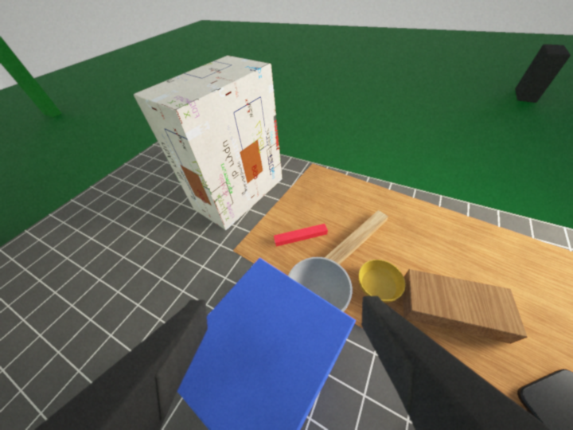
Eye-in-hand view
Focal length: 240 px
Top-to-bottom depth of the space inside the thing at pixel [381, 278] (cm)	1.8
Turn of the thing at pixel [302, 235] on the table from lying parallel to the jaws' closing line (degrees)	13
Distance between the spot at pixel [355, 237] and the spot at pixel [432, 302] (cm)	14.0
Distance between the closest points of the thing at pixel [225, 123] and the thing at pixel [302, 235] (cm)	8.9
